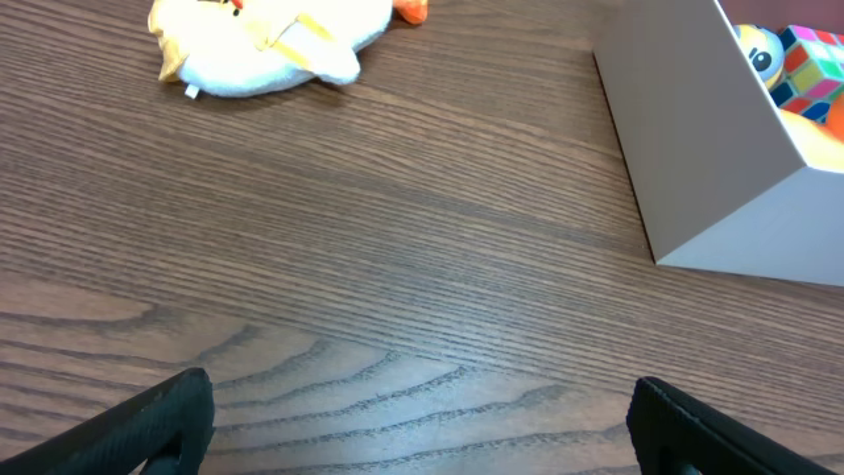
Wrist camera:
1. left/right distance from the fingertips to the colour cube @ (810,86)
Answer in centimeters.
26.9 centimeters to the right
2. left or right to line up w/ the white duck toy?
left
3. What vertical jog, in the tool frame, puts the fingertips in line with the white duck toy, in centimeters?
6.5 centimeters up
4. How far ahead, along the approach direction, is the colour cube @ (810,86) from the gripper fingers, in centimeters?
around 24.3 centimeters
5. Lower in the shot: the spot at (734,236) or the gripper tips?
the gripper tips
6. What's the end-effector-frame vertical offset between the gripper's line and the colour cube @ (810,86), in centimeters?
3.7 centimeters up
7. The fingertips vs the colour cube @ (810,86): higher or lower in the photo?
lower
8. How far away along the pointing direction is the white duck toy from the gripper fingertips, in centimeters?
around 16.3 centimeters
